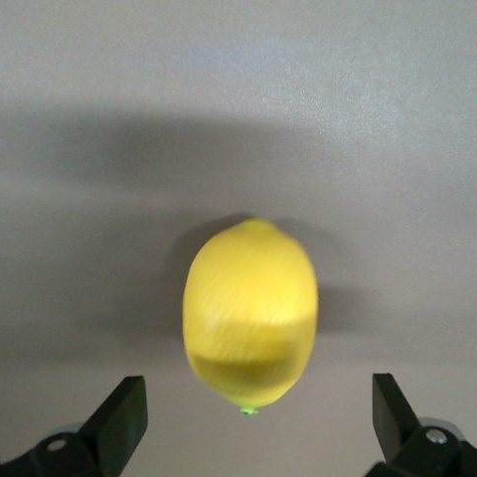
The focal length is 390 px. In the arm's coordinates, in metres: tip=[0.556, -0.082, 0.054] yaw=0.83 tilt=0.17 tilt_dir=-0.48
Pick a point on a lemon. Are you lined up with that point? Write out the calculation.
Lemon: at (250, 295)
Spot straight below the gripper: (260, 380)
Offset right in the image ≈ -0.003 m
Offset up in the image ≈ 0.038 m
Image right, in the arm's axes = (cos(yaw), sin(yaw)) = (cos(0.83), sin(0.83)) = (0.675, 0.738)
Image up, in the arm's axes = (-sin(yaw), cos(yaw)) = (-0.738, 0.675)
Move = offset right × image right + offset up × image up = -0.003 × (0.675, 0.738) + 0.038 × (-0.738, 0.675) = (-0.030, 0.023) m
Goal = tip + move = (0.556, -0.082) + (-0.030, 0.023) = (0.526, -0.059) m
Length of the move = √((-0.030)² + 0.023²) = 0.038 m
Lined up (within 0.02 m)? 0.038 ≥ 0.02, so no
